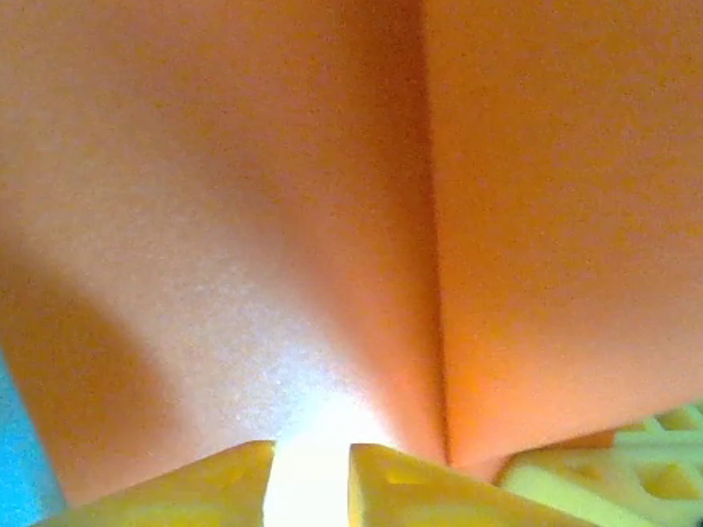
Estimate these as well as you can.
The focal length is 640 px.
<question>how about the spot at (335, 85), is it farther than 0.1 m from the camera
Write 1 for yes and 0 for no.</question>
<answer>0</answer>
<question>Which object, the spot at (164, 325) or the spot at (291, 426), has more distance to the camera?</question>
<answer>The spot at (291, 426) is farther.</answer>
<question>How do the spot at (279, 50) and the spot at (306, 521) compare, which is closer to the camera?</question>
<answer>It looks like the spot at (279, 50) is nearer.</answer>
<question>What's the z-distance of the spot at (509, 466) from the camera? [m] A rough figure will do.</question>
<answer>The camera is 0.14 m from the spot at (509, 466).</answer>
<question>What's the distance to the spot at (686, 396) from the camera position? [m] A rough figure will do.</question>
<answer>The camera is 0.13 m from the spot at (686, 396).</answer>
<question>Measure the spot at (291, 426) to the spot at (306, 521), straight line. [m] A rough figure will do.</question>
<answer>The distance is about 0.02 m.</answer>
